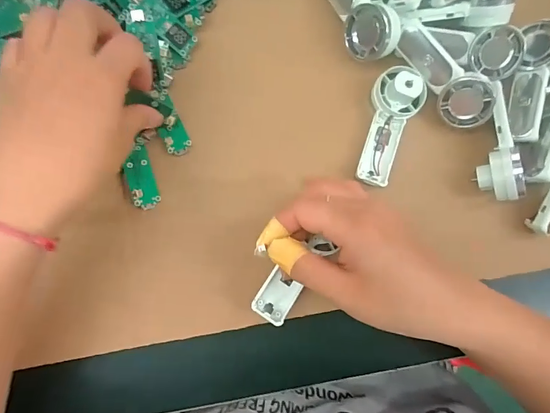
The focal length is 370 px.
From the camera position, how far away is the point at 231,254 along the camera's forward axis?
0.291 m

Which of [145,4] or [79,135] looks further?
[145,4]

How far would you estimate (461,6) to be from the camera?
0.283 metres

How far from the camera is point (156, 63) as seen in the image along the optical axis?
0.274 m

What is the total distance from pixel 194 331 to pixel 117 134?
15.1 cm

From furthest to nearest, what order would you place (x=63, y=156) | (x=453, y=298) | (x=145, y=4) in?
(x=145, y=4)
(x=453, y=298)
(x=63, y=156)

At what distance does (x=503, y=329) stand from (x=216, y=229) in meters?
0.204

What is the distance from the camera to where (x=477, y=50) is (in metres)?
0.284

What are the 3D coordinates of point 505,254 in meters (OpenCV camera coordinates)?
(0.184, 0.038, 0.296)

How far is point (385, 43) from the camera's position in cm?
26.8

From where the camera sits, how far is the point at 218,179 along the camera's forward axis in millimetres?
290

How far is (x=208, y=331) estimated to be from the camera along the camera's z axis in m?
0.281

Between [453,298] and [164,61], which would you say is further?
[164,61]

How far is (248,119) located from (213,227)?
90 mm

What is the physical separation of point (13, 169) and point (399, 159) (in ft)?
0.814

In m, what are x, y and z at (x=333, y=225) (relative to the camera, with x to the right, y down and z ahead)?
(0.033, 0.011, 0.208)

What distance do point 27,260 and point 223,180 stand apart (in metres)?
0.138

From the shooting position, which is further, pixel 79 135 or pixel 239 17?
pixel 239 17

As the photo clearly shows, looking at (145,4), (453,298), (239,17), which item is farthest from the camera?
(239,17)

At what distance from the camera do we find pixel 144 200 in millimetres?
271

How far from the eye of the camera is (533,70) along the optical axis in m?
0.295

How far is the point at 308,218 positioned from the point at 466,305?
111mm

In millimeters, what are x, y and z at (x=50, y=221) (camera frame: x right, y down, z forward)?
(-111, 7, 188)
